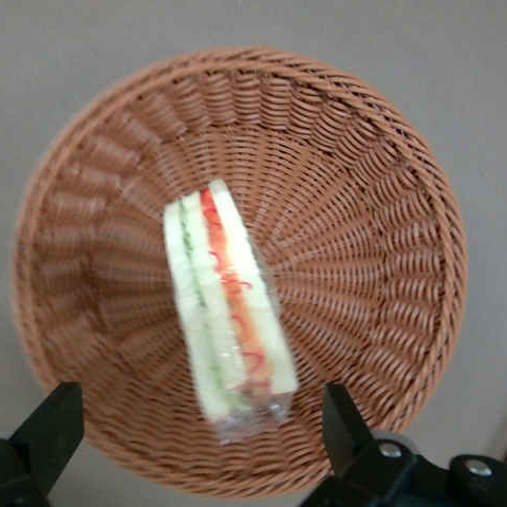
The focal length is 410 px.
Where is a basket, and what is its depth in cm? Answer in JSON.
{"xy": [371, 211], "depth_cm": 30.3}
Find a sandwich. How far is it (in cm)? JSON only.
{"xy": [224, 306], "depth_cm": 21.5}
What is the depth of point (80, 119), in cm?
25.1
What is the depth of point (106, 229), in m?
0.297
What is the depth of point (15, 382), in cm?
32.0
